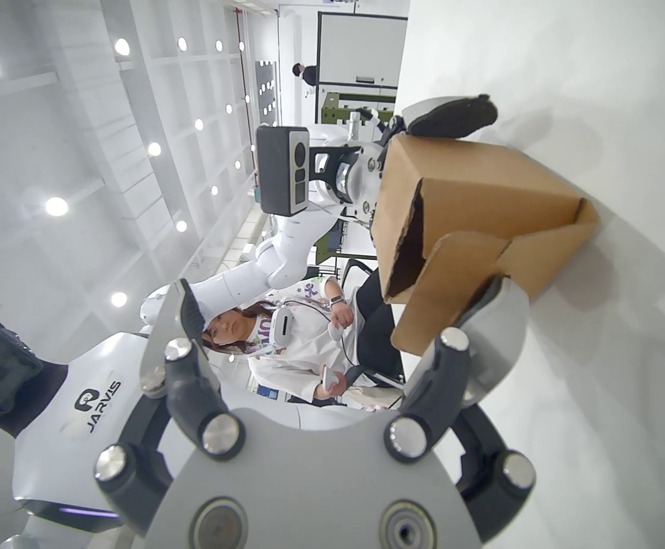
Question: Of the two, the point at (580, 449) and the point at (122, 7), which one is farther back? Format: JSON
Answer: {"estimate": "point at (122, 7)"}

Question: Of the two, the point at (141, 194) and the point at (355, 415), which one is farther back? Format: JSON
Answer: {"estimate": "point at (141, 194)"}

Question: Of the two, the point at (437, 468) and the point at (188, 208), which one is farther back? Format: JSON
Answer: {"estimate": "point at (188, 208)"}

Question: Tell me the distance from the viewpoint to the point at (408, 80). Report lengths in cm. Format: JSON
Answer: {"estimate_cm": 40.5}

